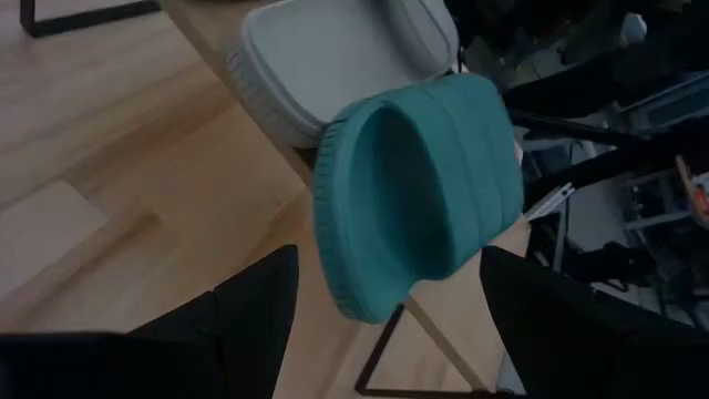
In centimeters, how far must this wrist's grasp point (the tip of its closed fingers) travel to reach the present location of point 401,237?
7.7

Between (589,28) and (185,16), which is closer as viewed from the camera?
(185,16)

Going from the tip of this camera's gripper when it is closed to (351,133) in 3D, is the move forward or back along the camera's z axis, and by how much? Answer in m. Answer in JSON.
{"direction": "forward", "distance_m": 0.050}

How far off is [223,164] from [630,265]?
0.802 metres

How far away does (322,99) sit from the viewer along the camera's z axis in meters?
0.185

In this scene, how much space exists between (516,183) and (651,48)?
13.6 centimetres

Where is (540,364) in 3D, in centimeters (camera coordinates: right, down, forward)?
(4.0, 3.5, 7.8)

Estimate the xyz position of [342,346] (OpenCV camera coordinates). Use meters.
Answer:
(-0.014, 0.143, 0.356)

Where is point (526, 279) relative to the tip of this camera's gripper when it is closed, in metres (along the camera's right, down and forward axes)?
(0.029, -0.001, -0.028)

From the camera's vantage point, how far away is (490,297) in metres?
0.100

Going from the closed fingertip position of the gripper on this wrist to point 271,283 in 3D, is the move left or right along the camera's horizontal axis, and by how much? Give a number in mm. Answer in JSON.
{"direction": "left", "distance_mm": 29}

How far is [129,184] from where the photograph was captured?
276 mm

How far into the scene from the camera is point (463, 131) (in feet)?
0.598

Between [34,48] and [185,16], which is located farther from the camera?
[34,48]

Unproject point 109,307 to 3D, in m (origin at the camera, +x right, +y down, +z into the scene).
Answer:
(-0.170, 0.072, 0.243)

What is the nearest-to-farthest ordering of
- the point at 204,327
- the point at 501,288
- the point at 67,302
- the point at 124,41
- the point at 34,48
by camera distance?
the point at 204,327
the point at 501,288
the point at 67,302
the point at 34,48
the point at 124,41

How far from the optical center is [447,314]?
0.803 feet

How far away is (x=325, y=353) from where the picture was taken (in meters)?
0.340

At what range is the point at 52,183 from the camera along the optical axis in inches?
9.63

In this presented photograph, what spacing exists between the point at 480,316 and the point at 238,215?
0.222 meters

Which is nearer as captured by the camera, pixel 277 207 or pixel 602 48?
pixel 602 48

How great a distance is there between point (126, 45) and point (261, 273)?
12.87 inches

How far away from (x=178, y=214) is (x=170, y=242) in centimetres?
2.4

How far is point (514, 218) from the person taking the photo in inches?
8.10

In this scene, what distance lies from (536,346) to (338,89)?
16.0cm

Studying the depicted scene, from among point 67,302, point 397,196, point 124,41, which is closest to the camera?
point 397,196

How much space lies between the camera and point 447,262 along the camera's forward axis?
0.179 meters
